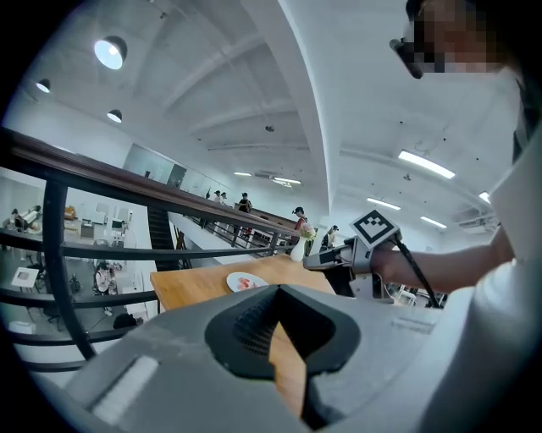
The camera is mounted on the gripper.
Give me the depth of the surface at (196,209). roughly 16.7 in
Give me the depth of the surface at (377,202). roughly 144.3 in
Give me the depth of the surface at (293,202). roughly 225.5 in
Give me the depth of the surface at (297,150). roughly 144.1 in
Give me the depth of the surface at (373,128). roughly 78.4 in
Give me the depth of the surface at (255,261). roughly 26.5 in
